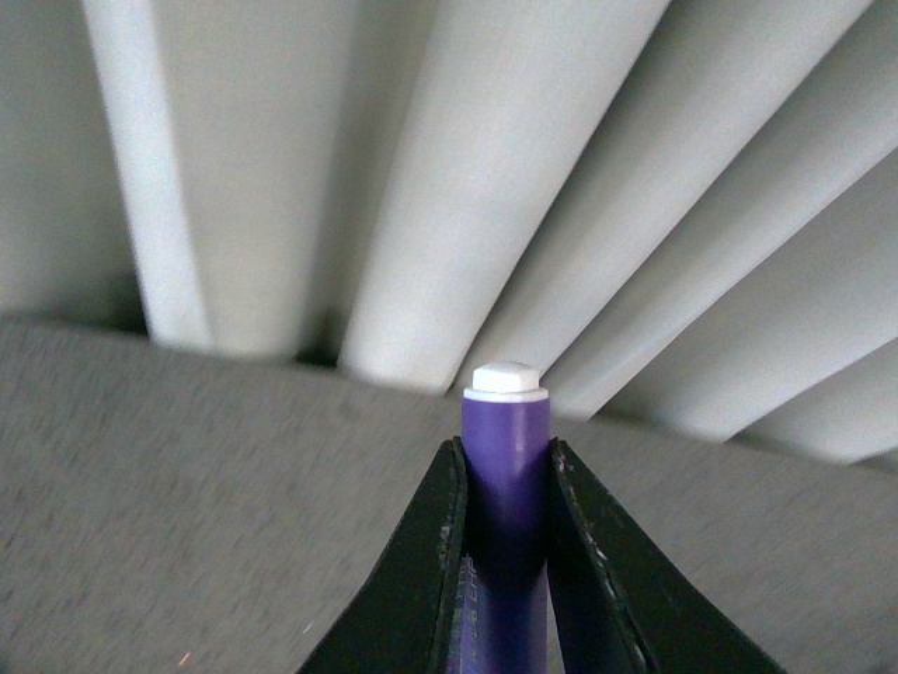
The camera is 31.7 cm above the table.
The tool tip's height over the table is 23.0 cm.
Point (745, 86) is 25.4 cm above the table.
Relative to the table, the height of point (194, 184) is 14.1 cm.
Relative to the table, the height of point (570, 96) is 23.0 cm.
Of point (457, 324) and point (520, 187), point (520, 187) is higher.
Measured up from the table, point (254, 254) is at 8.7 cm.
